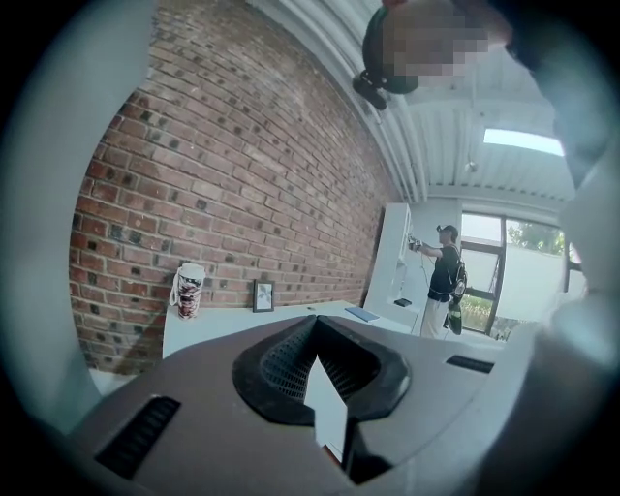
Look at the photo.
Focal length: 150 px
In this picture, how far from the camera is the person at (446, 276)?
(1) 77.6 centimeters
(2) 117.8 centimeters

2

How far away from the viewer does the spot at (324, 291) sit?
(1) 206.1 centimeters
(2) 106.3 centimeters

2

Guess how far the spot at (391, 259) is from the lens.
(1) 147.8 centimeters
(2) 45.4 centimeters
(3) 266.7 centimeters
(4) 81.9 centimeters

1

